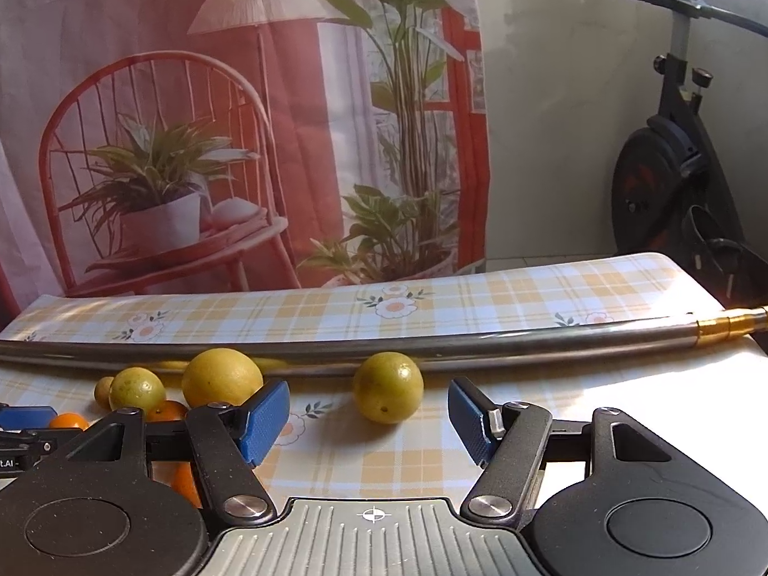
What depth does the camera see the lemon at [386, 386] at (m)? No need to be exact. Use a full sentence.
The camera sees the lemon at [386, 386] at a depth of 0.25 m.

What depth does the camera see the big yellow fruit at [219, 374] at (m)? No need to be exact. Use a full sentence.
The camera sees the big yellow fruit at [219, 374] at a depth of 0.26 m.

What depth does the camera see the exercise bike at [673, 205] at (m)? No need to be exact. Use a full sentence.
The camera sees the exercise bike at [673, 205] at a depth of 0.81 m.

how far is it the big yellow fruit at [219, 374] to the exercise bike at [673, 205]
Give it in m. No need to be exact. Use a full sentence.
From the big yellow fruit at [219, 374] to the exercise bike at [673, 205] it is 1.04 m.

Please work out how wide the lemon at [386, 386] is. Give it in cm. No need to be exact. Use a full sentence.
The width of the lemon at [386, 386] is 5 cm.

